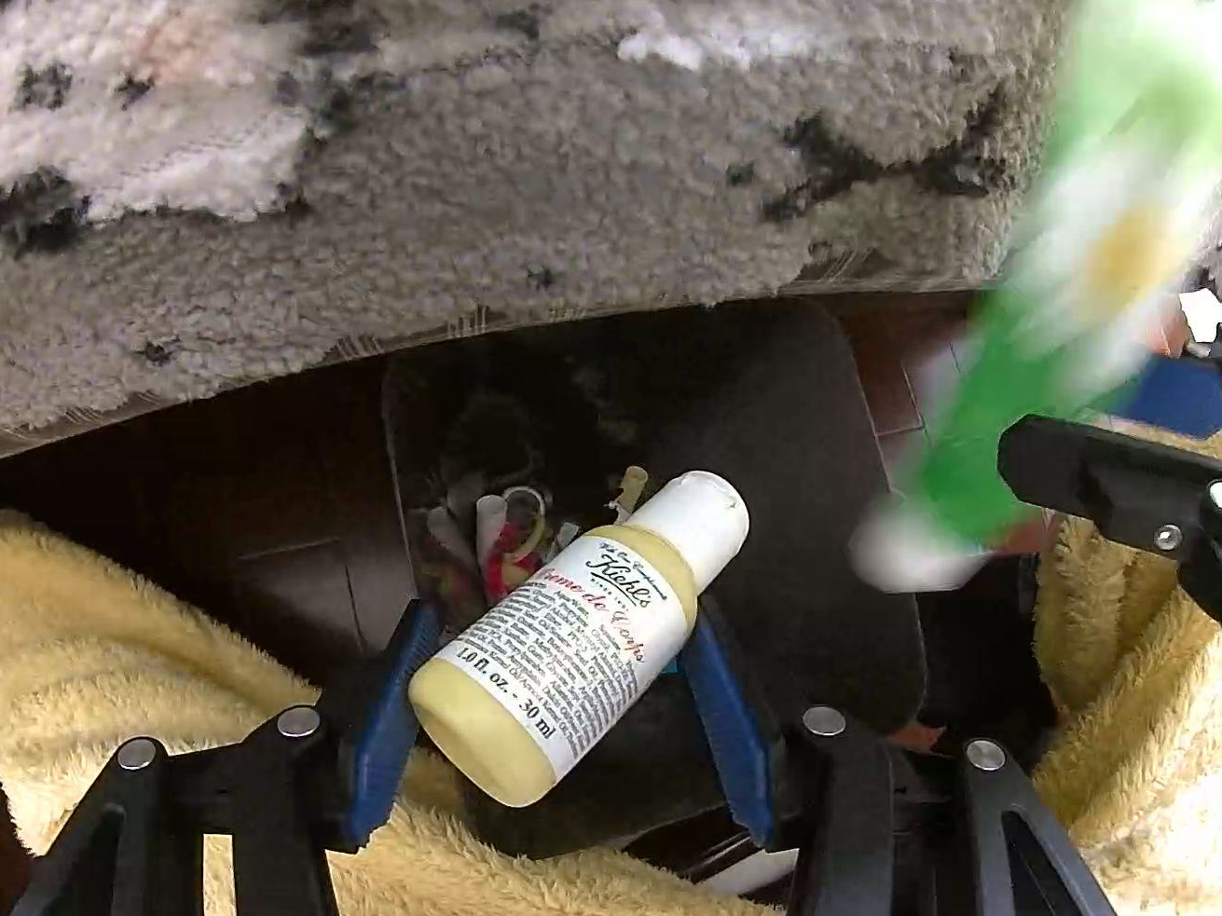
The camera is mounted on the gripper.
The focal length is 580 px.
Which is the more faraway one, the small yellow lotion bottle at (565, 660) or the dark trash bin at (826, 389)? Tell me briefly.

the dark trash bin

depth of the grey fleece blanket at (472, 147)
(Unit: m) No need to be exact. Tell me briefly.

Close to 0.09m.

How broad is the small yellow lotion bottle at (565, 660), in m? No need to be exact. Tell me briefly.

About 0.03m.

